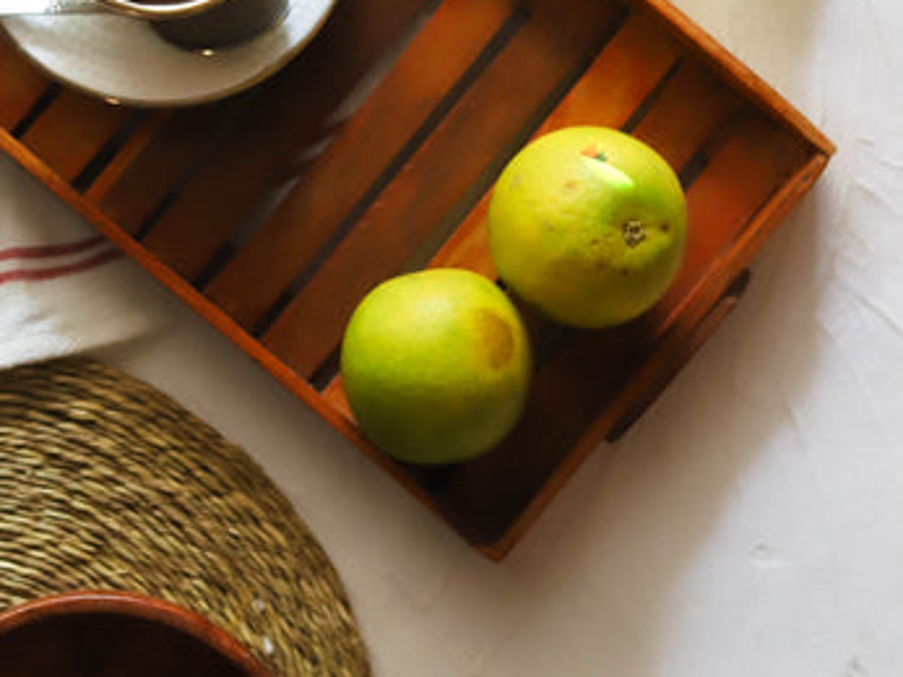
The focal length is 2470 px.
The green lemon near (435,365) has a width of 6.7 cm.
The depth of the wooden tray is 95.4 cm.
